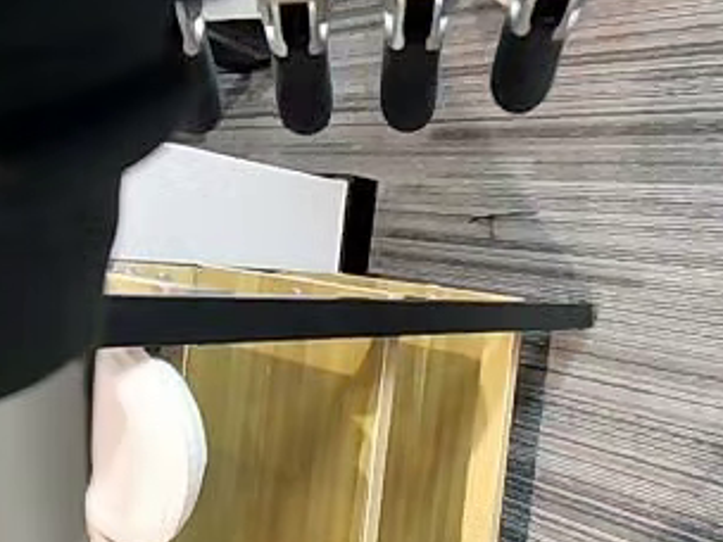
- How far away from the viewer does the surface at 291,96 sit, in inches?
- 6.9 inches, roughly.
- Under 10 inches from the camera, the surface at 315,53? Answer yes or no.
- yes
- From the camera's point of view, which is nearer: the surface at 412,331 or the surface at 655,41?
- The surface at 412,331 is nearer.
